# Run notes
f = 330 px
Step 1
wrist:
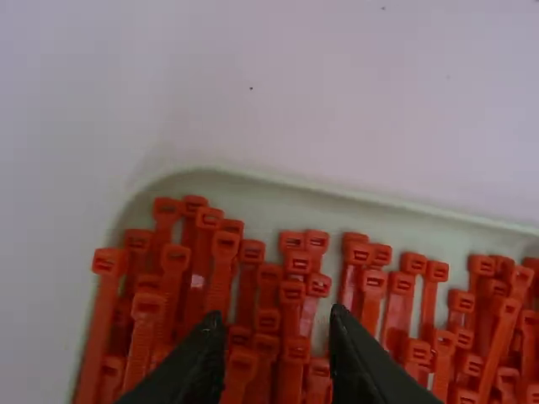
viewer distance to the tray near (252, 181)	128 mm
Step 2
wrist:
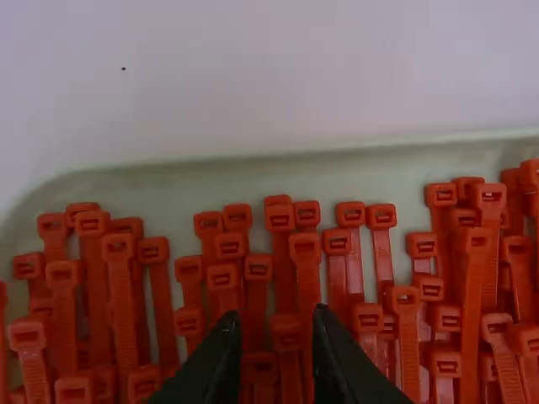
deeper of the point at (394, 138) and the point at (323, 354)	The point at (394, 138)
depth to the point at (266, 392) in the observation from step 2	102 mm
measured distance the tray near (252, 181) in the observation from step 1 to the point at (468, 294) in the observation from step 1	99 mm
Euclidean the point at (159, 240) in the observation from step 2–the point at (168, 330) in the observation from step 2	30 mm
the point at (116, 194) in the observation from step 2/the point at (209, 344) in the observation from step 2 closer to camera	The point at (209, 344) in the observation from step 2
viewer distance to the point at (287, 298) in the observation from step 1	117 mm
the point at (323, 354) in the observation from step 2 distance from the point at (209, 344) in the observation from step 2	27 mm
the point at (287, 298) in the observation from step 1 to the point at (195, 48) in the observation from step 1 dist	108 mm
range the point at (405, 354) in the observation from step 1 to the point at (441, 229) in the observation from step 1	54 mm
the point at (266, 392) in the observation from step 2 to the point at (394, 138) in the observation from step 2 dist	95 mm
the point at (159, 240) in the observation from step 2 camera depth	108 mm
